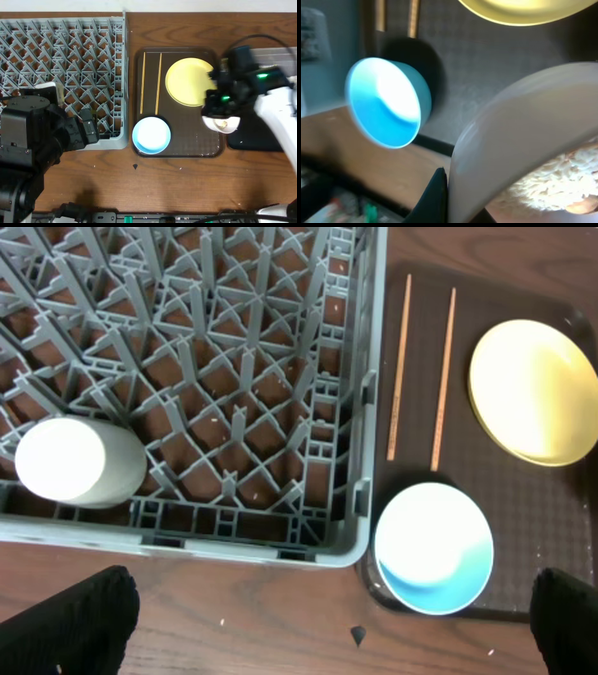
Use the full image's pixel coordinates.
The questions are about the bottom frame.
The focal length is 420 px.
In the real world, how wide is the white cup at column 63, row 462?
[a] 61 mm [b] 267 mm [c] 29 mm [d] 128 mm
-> a
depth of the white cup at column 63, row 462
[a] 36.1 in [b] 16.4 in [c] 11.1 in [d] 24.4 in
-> c
